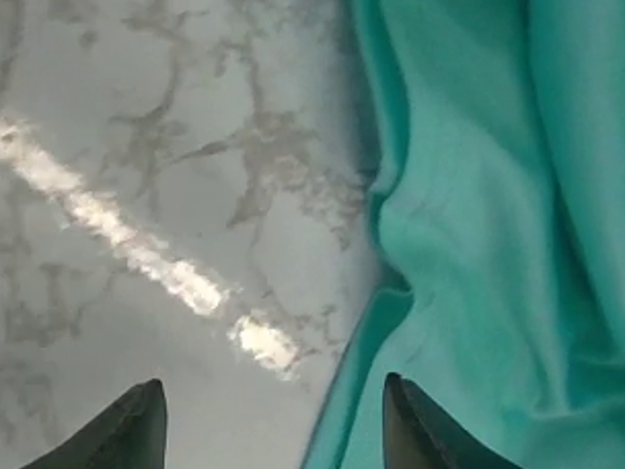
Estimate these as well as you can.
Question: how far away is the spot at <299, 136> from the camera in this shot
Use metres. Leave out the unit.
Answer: 0.214

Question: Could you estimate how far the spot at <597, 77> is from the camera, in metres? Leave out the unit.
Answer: 0.203

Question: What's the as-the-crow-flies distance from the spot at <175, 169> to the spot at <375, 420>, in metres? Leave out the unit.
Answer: 0.091

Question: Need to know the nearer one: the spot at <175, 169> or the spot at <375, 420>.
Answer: spot at <175, 169>

